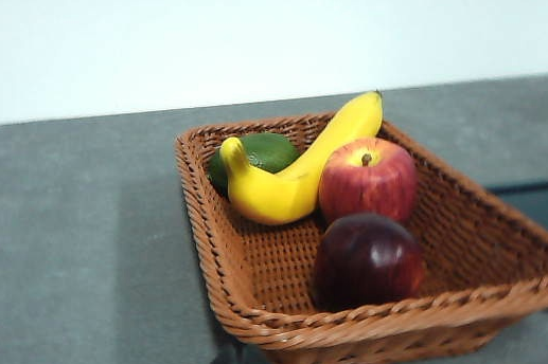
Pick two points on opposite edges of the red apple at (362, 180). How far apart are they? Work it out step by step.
Real size: about 6.6 cm
Endpoints: (321, 180), (418, 180)
Size in pixels = 418 - 321 = 97 px
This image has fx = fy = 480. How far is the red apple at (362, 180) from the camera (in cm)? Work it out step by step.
Depth = focal length * real size / size in pixels = 480 * 6.6 / 97 = 32.7 cm
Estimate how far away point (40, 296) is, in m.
0.336
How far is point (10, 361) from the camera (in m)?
0.286
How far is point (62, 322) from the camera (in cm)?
31.3
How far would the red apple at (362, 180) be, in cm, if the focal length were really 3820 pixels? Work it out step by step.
Depth = focal length * real size / size in pixels = 3820 * 6.6 / 97 = 259.9 cm
